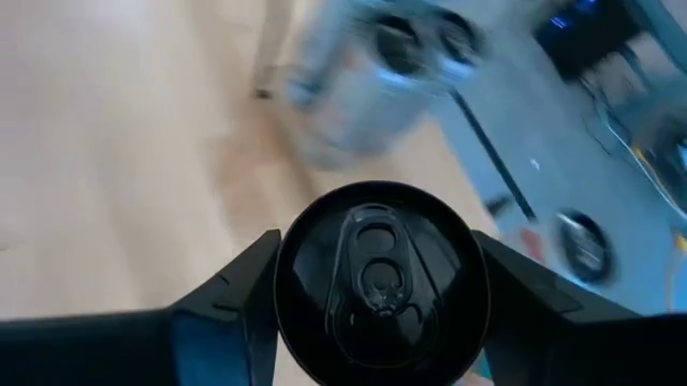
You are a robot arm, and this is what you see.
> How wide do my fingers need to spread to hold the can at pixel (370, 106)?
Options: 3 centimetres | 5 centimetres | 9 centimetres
9 centimetres
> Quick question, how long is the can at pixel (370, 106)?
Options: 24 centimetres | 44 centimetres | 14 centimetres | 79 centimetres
14 centimetres
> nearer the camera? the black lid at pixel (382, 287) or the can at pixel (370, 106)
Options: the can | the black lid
the black lid
